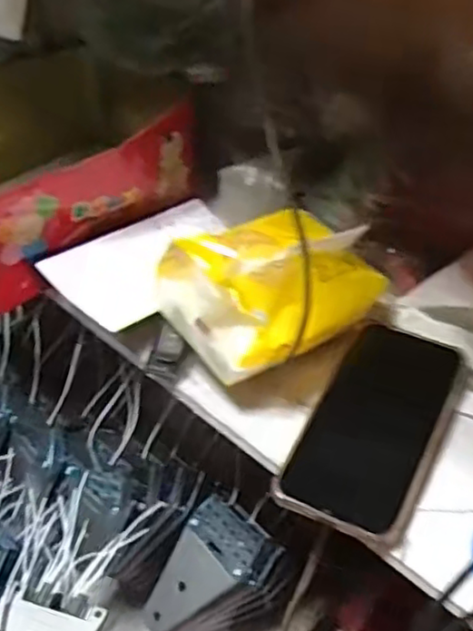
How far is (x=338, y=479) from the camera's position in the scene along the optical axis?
0.449 m

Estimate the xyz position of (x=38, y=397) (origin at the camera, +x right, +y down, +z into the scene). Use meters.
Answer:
(-0.167, 0.070, 0.544)

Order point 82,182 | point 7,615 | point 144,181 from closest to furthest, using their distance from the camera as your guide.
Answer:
point 7,615 → point 82,182 → point 144,181

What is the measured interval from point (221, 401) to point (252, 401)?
0.021m

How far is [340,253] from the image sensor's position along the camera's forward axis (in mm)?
430

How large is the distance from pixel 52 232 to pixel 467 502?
0.322 metres

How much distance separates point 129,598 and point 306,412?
328mm

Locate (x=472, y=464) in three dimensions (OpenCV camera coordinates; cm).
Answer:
(14.5, 9.2, 39.7)

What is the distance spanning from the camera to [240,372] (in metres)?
0.394

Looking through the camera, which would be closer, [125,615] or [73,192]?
[73,192]

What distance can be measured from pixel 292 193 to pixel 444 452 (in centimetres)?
23.2

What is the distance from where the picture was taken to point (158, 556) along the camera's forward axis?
0.569 meters

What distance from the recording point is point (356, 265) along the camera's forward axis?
43.6 cm

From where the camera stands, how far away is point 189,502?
0.554m

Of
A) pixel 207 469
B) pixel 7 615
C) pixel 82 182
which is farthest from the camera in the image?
pixel 207 469

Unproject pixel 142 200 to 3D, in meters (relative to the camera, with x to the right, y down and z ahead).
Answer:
(-0.071, -0.085, 0.518)

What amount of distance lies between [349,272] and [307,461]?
0.425 ft

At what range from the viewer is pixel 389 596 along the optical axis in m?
0.537

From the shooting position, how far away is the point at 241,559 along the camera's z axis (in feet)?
1.694

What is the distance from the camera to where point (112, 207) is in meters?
0.495

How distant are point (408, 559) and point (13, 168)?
0.471 m

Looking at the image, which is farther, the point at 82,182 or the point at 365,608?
the point at 365,608

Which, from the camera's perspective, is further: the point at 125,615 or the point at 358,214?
the point at 125,615
